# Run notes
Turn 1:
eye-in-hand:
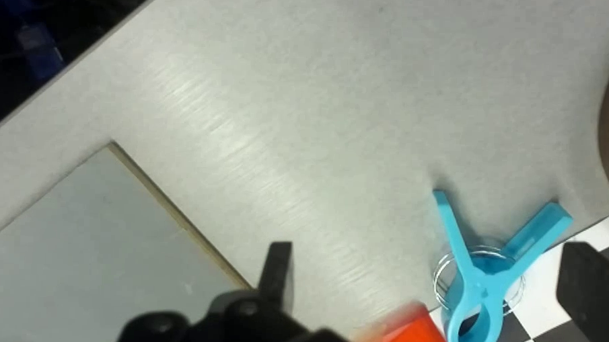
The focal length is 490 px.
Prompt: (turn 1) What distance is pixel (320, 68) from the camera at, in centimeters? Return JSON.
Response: {"value_cm": 27.2}

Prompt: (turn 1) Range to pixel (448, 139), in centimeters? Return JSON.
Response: {"value_cm": 28.4}

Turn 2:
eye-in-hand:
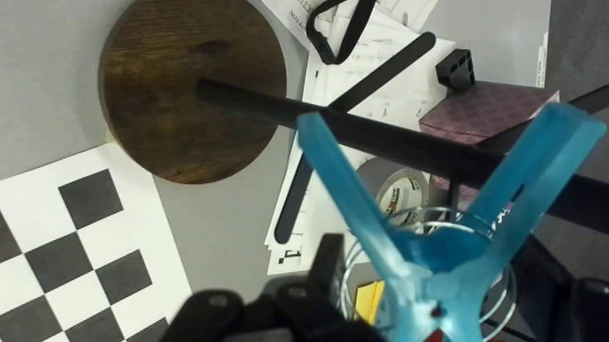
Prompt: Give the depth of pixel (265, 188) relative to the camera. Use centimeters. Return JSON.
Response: {"value_cm": 51.1}

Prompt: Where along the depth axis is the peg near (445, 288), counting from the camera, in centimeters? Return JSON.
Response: {"value_cm": 14.4}

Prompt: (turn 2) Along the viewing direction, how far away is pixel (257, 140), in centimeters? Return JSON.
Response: {"value_cm": 47.3}

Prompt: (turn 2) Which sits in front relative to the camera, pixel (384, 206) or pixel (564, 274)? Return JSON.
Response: {"value": "pixel (564, 274)"}

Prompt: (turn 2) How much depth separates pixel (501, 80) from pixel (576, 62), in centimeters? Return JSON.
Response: {"value_cm": 167.9}

